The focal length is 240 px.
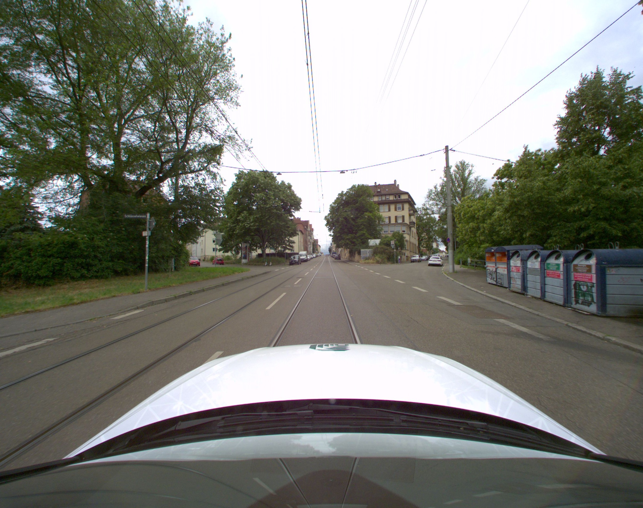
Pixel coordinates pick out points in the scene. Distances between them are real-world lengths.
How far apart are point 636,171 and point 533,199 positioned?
429 cm

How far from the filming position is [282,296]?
9.03 metres

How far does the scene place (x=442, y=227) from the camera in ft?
159

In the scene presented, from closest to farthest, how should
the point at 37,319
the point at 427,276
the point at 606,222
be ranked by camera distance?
the point at 37,319 → the point at 606,222 → the point at 427,276

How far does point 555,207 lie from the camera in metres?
11.3

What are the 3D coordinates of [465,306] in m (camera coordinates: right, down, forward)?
(4.41, 1.67, 7.61)

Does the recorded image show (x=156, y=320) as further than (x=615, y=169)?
No

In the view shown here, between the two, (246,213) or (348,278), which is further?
(246,213)

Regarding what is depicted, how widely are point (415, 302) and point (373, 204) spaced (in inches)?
2051

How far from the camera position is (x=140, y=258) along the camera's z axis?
1511 cm

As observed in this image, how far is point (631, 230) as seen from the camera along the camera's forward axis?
9807 millimetres

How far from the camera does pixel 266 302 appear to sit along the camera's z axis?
26.0 ft

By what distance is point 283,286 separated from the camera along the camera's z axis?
11969mm

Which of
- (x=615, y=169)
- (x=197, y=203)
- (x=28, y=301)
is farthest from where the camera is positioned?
(x=197, y=203)

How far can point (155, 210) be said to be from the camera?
14.3 m

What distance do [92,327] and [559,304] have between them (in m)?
12.6

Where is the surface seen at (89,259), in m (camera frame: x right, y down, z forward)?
(-11.75, 0.35, 11.94)

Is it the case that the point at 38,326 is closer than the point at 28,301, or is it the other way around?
the point at 38,326

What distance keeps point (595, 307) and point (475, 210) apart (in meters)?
14.9

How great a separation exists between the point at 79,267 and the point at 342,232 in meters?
43.8

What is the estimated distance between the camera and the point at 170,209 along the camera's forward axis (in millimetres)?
14585

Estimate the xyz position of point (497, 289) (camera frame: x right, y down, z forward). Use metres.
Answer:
(7.71, 1.62, 10.81)

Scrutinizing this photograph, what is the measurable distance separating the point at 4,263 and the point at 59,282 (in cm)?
202
